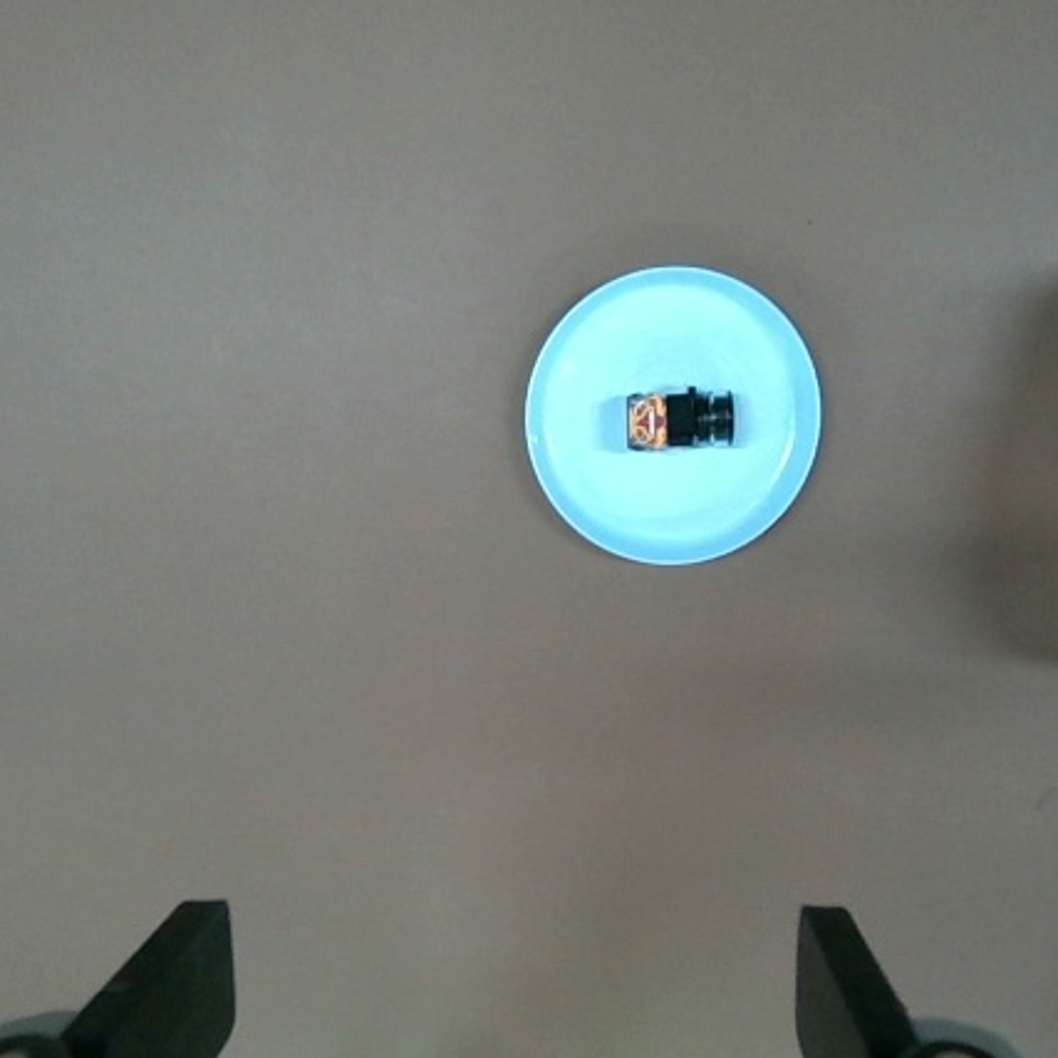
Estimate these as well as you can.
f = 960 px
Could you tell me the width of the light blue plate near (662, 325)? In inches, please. I'd estimate 7.3 inches.
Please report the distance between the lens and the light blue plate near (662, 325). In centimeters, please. The camera is 60.7 centimeters from the light blue plate near (662, 325).
